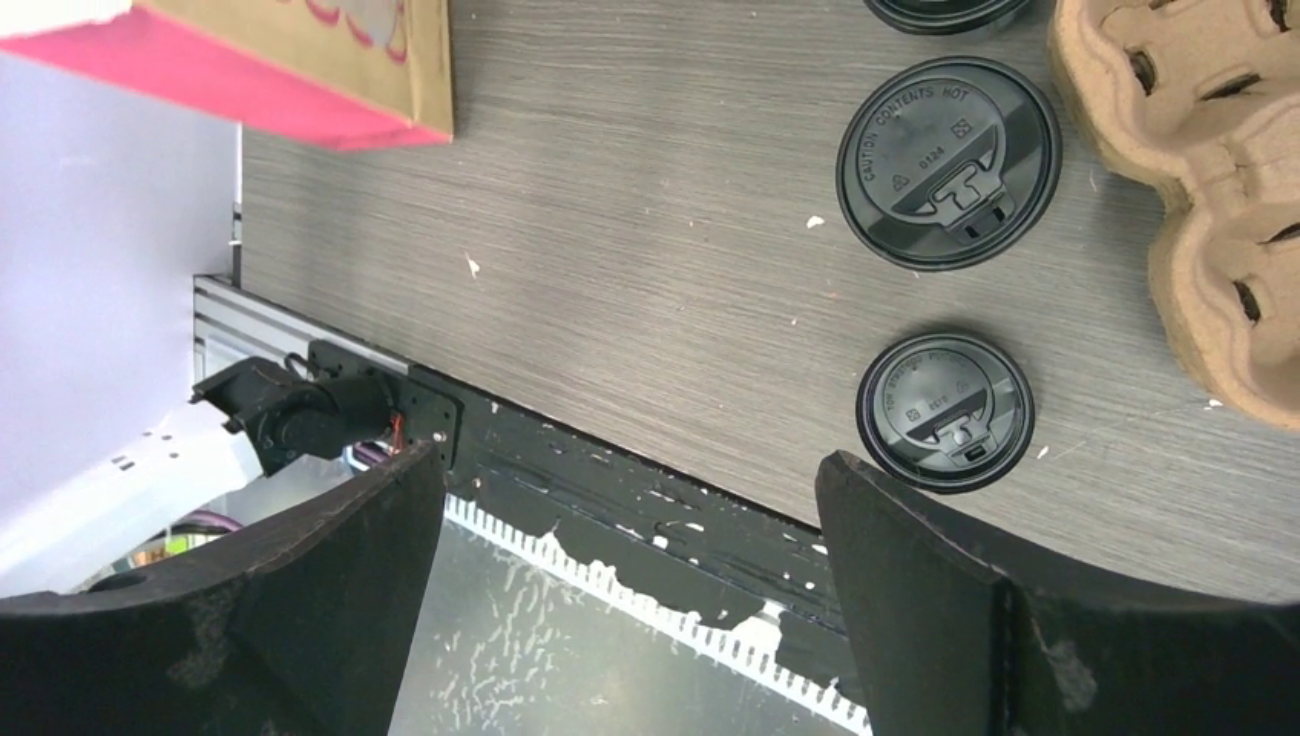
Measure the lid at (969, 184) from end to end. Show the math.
Real size ≈ 8.7 cm
Edges: (876, 90), (1020, 235)
Size in pixels = √((1020 − 876)² + (235 − 90)²) = 204 px
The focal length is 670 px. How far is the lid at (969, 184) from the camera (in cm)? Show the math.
Distance from the camera = focal length × real size / size in pixels = 670 × 8.7 / 204 = 28.6 cm
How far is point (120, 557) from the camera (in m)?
0.445
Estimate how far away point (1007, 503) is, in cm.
38.3
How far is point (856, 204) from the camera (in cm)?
29.6
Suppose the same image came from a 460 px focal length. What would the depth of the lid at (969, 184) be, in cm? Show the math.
Distance from the camera = focal length × real size / size in pixels = 460 × 8.7 / 204 = 19.6 cm
